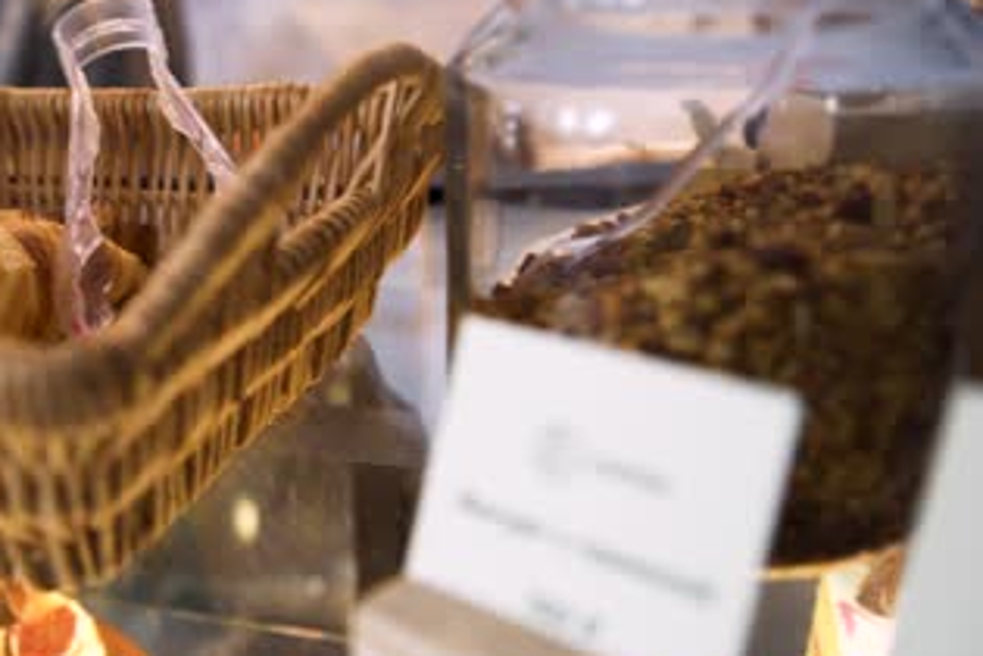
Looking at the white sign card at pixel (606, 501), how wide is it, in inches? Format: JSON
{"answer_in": 3.4}
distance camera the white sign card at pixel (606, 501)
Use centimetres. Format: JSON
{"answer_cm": 49.6}
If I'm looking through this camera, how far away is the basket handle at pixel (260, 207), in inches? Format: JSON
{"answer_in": 22.5}
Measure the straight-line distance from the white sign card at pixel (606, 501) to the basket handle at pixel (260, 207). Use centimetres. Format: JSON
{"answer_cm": 15.1}
